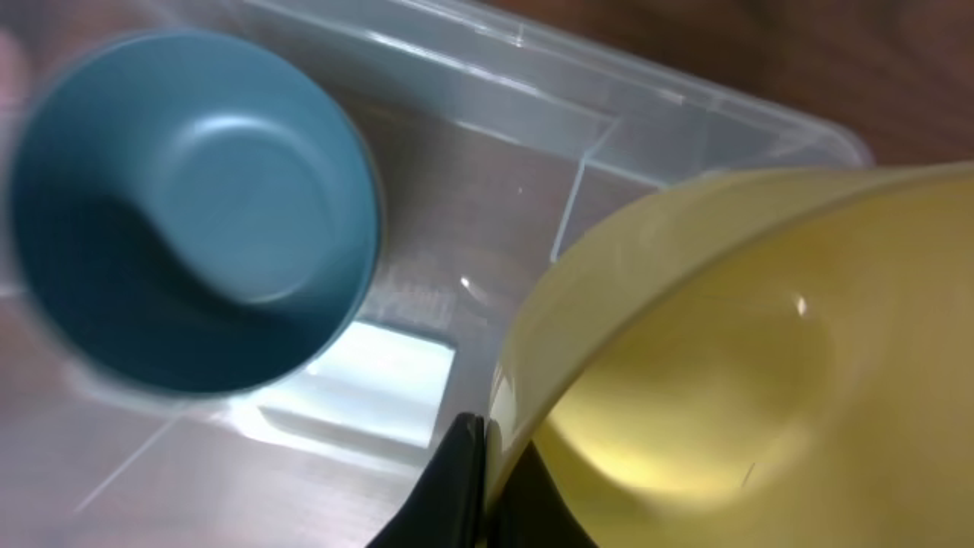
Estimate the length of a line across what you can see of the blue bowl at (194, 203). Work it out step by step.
Physical size ≈ 16.6 cm
Edge pixels: (194, 32), (194, 393)
Size in pixels = 393 - 32 = 361 px
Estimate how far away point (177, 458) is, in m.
0.329
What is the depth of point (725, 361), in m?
0.133
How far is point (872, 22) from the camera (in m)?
0.320
